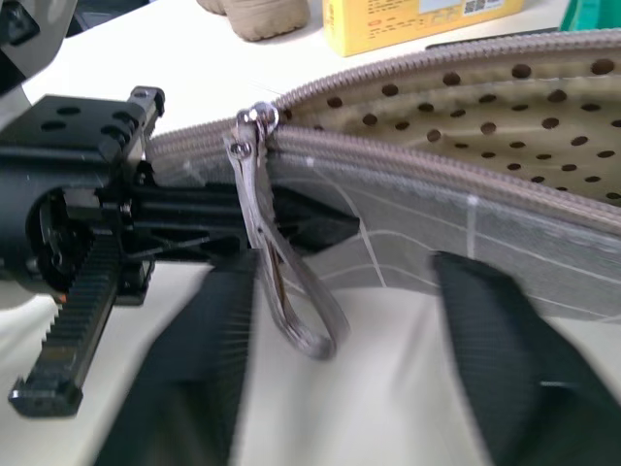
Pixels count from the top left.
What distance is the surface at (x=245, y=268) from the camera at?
I'd say 9.4 centimetres.

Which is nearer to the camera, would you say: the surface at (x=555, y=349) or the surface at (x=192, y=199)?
The closer one is the surface at (x=555, y=349).

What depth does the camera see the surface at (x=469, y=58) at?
Depth: 8.3 centimetres.

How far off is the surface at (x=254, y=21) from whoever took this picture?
Its depth is about 42.8 centimetres.

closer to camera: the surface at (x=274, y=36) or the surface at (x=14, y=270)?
The surface at (x=14, y=270) is closest.

